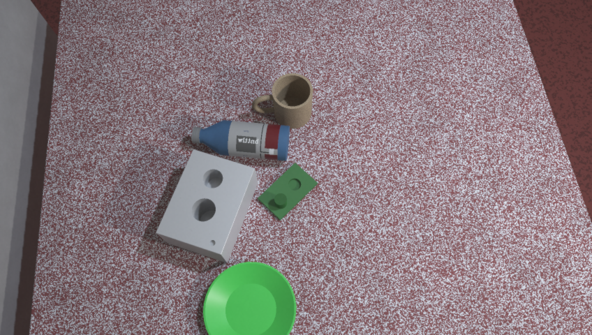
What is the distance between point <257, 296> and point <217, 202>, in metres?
0.170

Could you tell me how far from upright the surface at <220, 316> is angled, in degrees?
61

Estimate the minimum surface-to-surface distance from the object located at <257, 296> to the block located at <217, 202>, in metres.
0.013

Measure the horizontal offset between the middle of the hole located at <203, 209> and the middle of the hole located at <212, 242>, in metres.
0.057

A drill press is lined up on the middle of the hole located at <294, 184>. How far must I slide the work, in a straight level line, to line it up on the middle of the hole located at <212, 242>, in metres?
0.177

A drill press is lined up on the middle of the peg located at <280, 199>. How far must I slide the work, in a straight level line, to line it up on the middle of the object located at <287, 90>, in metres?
0.187

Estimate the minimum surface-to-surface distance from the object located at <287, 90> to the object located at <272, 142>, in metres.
0.014

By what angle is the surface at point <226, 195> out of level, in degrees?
0

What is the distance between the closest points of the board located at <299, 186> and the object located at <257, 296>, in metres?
0.084

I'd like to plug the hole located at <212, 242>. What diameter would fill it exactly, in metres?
0.009

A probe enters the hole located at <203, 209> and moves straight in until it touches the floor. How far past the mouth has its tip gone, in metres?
0.069

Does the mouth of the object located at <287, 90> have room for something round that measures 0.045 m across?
Yes

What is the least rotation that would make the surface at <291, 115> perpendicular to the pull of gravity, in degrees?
90

